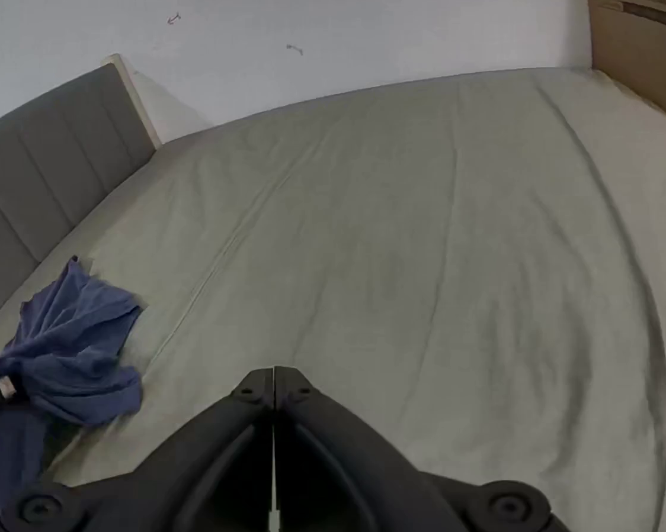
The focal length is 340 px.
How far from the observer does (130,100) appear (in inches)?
34.67

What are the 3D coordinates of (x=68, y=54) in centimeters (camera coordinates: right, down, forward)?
(-95.3, -78.5, 80.1)

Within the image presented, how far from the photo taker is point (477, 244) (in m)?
0.344

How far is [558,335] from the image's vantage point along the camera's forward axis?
0.802ft

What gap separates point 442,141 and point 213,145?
60.6 cm

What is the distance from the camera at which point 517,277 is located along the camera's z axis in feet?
0.981

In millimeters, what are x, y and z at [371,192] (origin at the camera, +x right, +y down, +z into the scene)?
(55, -101, 463)

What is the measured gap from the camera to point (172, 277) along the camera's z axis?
0.420m

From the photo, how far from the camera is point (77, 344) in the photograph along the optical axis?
1.026 feet

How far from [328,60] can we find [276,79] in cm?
17.1

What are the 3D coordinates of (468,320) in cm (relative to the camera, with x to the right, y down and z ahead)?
(11.9, 4.8, 28.1)

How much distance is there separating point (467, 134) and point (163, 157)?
840mm

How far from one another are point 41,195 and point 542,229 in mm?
969

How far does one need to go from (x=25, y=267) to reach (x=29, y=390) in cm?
52.7

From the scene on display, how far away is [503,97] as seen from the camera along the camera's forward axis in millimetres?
627

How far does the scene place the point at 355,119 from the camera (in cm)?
69.3

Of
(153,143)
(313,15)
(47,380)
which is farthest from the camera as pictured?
(153,143)

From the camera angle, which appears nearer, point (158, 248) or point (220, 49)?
point (158, 248)

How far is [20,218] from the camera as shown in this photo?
0.530m

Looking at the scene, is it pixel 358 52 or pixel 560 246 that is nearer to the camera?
pixel 560 246

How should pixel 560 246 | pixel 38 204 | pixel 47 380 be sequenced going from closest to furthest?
pixel 47 380 → pixel 560 246 → pixel 38 204

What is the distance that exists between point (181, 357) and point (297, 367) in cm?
12.6

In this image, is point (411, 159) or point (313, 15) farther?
point (313, 15)
